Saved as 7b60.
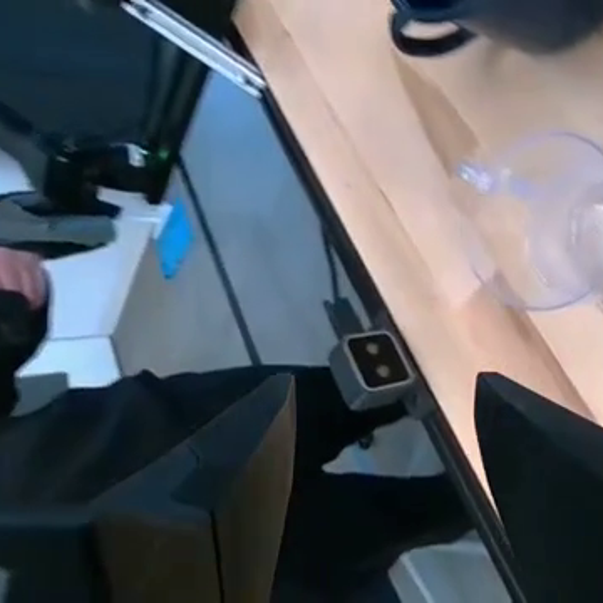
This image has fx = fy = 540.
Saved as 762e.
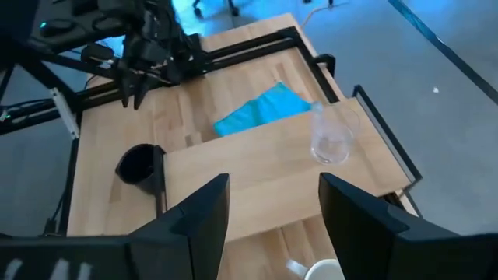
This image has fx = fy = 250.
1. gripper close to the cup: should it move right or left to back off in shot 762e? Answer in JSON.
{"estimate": "left"}
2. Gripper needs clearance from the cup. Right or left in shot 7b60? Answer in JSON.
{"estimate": "left"}
